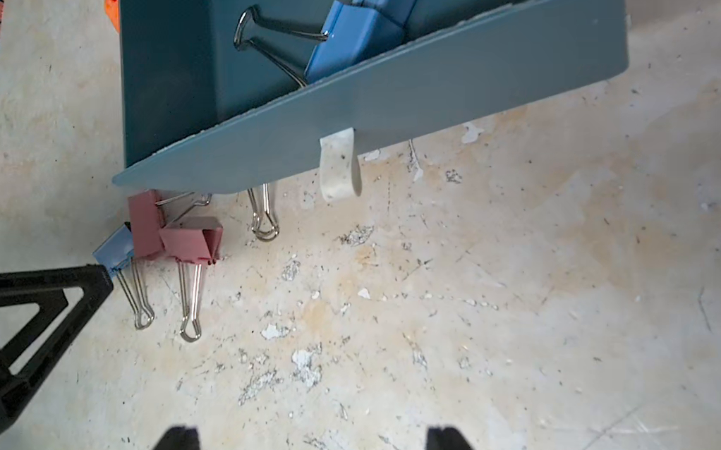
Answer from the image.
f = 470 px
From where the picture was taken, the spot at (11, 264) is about 51.2 cm away.
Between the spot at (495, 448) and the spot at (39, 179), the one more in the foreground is the spot at (495, 448).
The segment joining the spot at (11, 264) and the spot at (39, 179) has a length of 10.4 cm.
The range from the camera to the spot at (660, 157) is 21.5 cm.
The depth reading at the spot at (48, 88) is 50.1 cm.
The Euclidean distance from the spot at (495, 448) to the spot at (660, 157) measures 14.1 cm.
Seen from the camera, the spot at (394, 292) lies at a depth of 27.0 cm.
